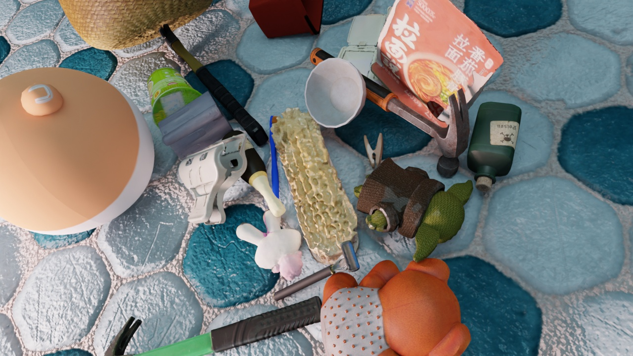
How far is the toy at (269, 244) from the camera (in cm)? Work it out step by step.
Edges: (248, 223), (288, 280)
Physical size ≈ 10.3 cm
Apparent size = √((288 − 248)² + (280 − 223)²) = 70 px
Focal length ≈ 450 px
Depth = focal length × physical size ÷ apparent size = 450 × 10.3 ÷ 70 = 66.2 cm
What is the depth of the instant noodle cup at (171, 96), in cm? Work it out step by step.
Edges: (155, 123), (200, 92)
Physical size ≈ 10.2 cm
Apparent size = √((200 − 155)² + (123 − 92)²) = 55 px
Depth = focal length × physical size ÷ apparent size = 450 × 10.2 ÷ 55 = 83.5 cm
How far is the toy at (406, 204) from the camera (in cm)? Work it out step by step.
Edges: (354, 190), (464, 220)
Physical size ≈ 15.9 cm
Apparent size = √((464 − 354)² + (220 − 190)²) = 114 px
Depth = focal length × physical size ÷ apparent size = 450 × 15.9 ÷ 114 = 62.8 cm
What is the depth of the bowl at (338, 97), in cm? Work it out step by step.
Edges: (335, 57), (335, 128)
Physical size ≈ 11.1 cm
Apparent size = 128 − 57 = 71 px
Depth = focal length × physical size ÷ apparent size = 450 × 11.1 ÷ 71 = 70.4 cm
